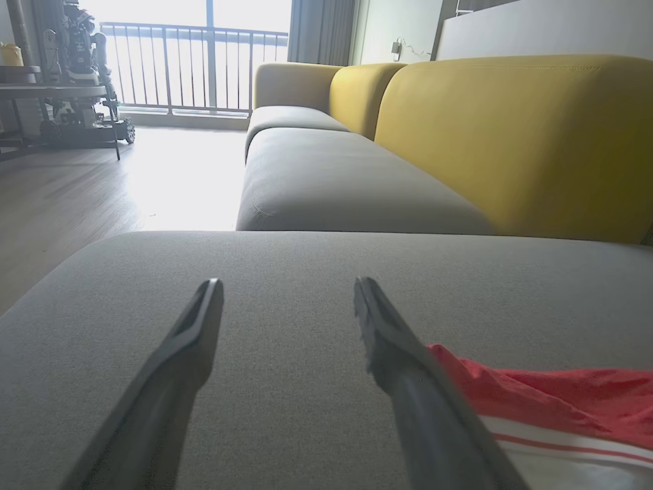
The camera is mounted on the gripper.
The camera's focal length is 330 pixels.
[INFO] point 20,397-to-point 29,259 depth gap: 792 millimeters
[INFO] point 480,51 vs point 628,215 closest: Point 628,215
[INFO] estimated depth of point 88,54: 2228 millimeters
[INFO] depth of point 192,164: 2244 millimeters
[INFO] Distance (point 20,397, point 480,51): 1787 millimeters
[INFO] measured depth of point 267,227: 678 millimeters
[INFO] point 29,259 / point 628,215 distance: 1665 millimeters
